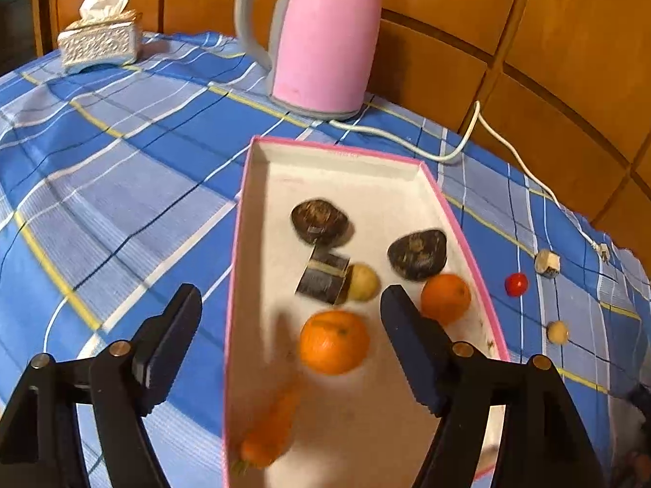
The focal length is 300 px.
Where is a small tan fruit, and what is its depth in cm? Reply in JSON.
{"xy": [364, 281], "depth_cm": 19.3}
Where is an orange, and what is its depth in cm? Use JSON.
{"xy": [334, 339], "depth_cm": 14.9}
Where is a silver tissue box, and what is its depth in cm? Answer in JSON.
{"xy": [112, 38], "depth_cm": 42.8}
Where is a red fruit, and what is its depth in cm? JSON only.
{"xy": [517, 284], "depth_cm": 23.0}
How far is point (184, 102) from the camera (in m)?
0.38
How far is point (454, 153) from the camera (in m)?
0.35
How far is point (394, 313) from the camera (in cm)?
9.0
